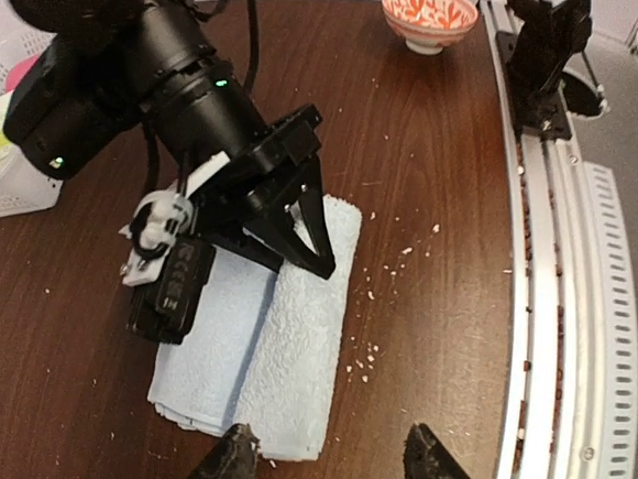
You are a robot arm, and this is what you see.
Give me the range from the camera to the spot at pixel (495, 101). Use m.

0.359 metres

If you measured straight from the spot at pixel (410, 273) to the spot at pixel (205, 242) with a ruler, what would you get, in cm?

16.6 centimetres

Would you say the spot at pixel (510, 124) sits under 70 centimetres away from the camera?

Yep

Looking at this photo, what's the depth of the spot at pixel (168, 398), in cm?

22.8 centimetres

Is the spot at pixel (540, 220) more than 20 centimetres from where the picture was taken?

Yep

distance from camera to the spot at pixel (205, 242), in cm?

16.9 centimetres

